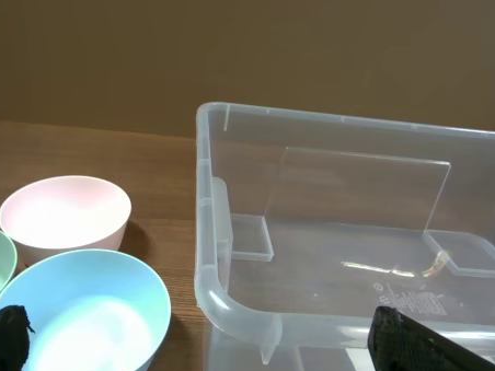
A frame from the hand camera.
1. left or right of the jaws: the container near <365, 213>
right
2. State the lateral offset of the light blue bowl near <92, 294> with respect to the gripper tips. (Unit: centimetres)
left 9.1
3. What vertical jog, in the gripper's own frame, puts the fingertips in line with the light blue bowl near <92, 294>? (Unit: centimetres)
down 13.2
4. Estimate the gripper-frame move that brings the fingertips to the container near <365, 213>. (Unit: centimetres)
right 19.7, down 13.3 and forward 30.5
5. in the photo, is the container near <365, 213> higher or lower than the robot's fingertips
higher
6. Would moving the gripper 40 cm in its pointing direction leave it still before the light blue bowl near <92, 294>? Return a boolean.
false
